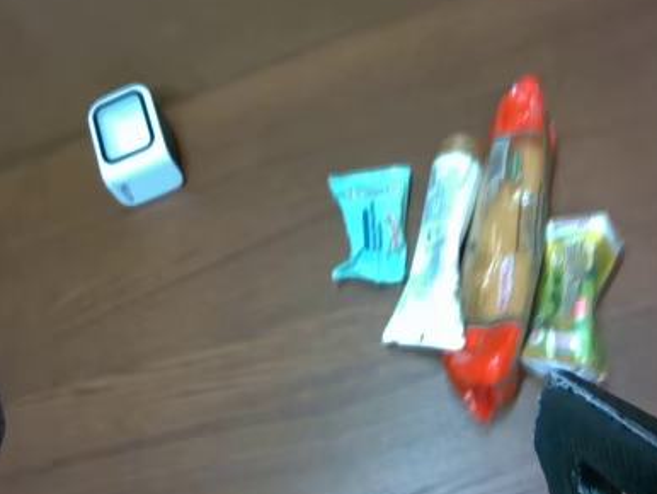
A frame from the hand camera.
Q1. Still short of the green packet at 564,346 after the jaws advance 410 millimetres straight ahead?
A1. No

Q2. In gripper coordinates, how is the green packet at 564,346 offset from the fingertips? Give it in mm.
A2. Right by 218 millimetres, down by 197 millimetres, forward by 252 millimetres

